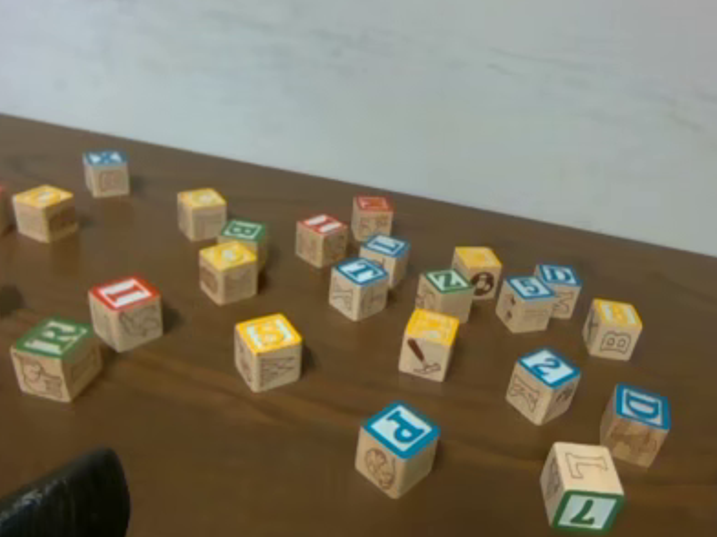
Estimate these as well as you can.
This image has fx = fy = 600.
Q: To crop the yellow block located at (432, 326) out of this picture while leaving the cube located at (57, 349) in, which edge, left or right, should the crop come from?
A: right
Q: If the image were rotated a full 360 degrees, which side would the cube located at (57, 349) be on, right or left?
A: left
